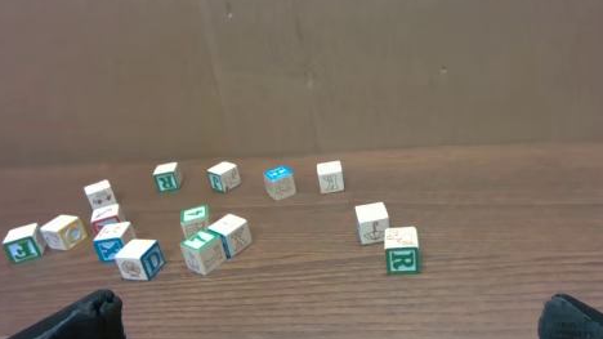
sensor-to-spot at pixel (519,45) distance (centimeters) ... 52.0
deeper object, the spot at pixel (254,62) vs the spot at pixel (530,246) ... spot at pixel (254,62)
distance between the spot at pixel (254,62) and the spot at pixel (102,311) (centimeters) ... 57.2
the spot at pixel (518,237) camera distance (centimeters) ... 38.7
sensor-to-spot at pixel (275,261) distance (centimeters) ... 42.7
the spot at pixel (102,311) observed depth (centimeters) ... 8.9
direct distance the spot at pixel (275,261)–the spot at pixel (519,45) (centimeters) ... 41.4
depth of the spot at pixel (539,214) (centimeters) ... 41.2
